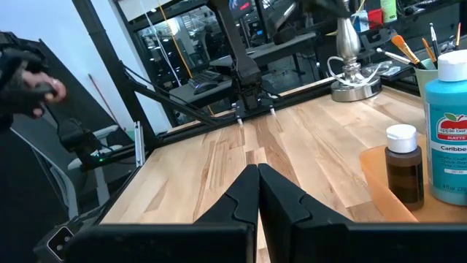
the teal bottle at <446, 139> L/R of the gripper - right
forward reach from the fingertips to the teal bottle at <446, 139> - 12.1 centimeters
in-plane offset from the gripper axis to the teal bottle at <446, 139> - right by 19.6 centimeters, down by 3.3 centimeters
